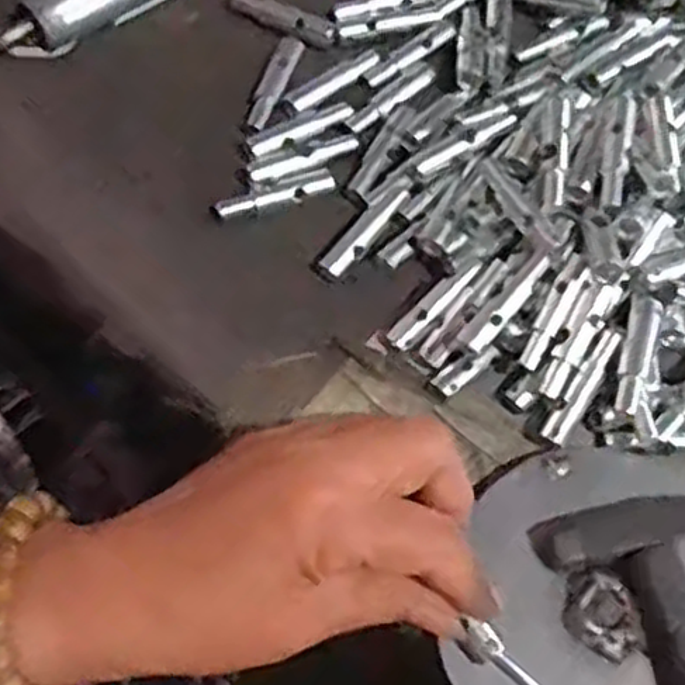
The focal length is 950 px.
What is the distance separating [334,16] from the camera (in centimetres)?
45.8

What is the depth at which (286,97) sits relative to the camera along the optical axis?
1.446 ft

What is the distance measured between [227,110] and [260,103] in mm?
16

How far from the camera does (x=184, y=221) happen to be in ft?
1.380

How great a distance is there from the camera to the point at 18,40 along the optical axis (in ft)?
1.436

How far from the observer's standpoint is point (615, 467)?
0.372 metres

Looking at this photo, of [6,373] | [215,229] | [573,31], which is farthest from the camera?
[6,373]

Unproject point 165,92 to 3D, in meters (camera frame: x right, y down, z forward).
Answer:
(-0.080, -0.113, 0.450)

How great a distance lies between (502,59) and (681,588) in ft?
0.838

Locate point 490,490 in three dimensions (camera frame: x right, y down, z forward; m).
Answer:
(0.058, 0.058, 0.368)

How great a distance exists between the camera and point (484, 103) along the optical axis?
434 mm

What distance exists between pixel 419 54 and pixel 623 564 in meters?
0.253

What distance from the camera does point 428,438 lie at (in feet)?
1.063

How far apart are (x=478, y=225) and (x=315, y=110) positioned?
0.311 ft

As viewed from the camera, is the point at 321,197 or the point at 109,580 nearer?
the point at 109,580

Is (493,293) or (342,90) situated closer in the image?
(493,293)

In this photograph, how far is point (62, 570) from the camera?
12.05 inches

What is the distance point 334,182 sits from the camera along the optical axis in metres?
0.423

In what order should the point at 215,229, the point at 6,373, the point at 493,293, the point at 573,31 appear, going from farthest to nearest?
the point at 6,373, the point at 573,31, the point at 215,229, the point at 493,293

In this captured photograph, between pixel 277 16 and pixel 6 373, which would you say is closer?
pixel 277 16

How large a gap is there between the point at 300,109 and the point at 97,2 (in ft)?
0.333

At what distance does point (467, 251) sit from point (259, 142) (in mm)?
105

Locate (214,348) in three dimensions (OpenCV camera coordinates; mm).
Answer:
(-52, 3, 398)
